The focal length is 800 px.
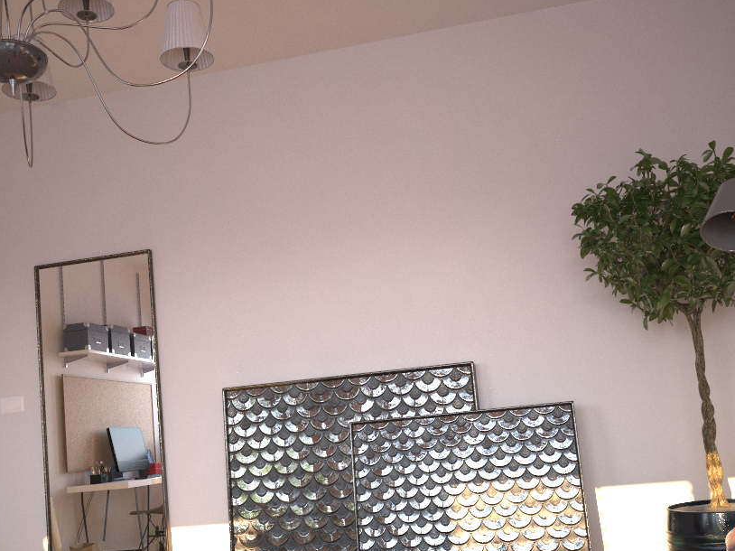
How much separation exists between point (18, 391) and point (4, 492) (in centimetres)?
54

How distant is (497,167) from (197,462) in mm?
2094

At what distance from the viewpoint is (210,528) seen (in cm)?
392

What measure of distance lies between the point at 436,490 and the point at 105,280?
2.08 meters

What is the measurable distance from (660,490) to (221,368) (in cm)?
218

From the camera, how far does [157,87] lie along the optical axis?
14.4ft

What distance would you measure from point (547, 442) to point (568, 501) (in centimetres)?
27

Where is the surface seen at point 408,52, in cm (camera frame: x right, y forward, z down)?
(21, 411, -111)

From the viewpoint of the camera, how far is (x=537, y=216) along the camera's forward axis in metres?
3.84

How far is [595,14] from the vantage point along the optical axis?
3946mm

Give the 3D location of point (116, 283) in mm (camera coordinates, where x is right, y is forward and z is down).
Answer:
(-1331, 4241, 42)

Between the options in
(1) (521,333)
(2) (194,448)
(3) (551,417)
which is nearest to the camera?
(3) (551,417)

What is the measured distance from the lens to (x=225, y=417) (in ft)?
12.8

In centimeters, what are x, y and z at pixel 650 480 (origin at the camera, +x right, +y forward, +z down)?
(127, 353, 92)

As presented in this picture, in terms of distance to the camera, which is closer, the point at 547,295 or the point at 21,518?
the point at 547,295

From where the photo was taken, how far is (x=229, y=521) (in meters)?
3.77

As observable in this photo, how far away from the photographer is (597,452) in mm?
3602

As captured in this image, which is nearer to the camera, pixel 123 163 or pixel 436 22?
pixel 436 22

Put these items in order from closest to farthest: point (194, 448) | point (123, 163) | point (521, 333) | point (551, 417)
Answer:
point (551, 417) → point (521, 333) → point (194, 448) → point (123, 163)

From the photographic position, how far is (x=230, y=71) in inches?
170

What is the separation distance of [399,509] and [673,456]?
125cm

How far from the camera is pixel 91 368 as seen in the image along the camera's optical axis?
13.8 ft
